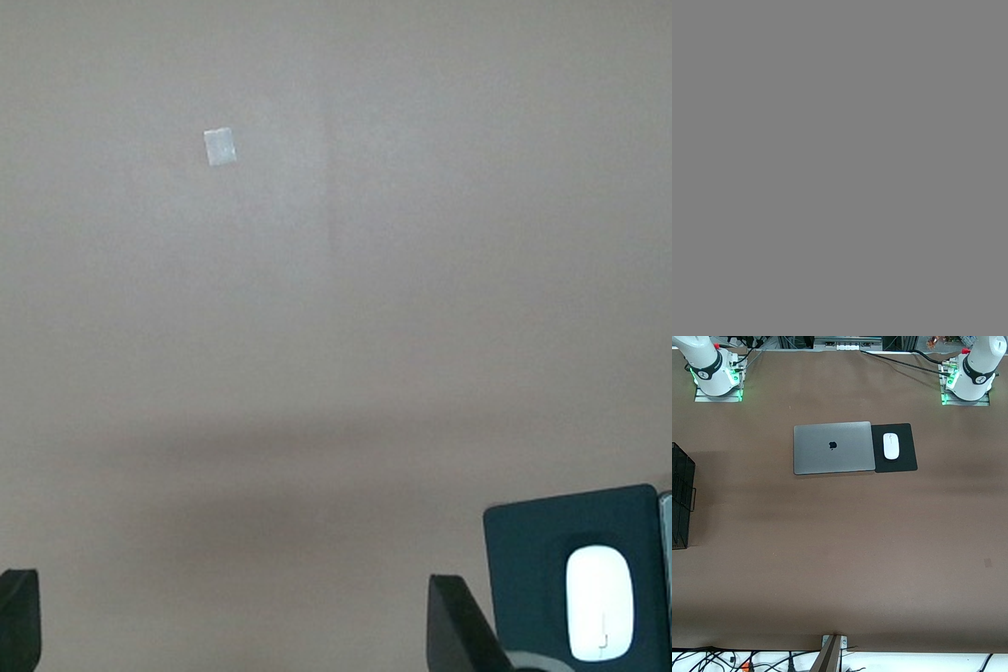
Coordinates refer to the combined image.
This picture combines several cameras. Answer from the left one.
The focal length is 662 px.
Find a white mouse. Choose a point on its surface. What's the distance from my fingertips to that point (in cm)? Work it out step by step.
Where the fingertips would meet: at (236, 588), depth ≈ 16.4 cm
White mouse: at (601, 601), depth ≈ 60.5 cm
Ahead = object depth - fingertip depth = 60.5 - 16.4 = 44.1 cm
Right of the fingertips ≈ 31.0 cm
Down from the fingertips ≈ 18.0 cm
Distance = √(ahead² + right² + down²) = √(44.1² + 31.0² + 18.0²) = 56.8 cm
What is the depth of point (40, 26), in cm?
57.2
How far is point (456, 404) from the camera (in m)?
0.60
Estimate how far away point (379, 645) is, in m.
0.63
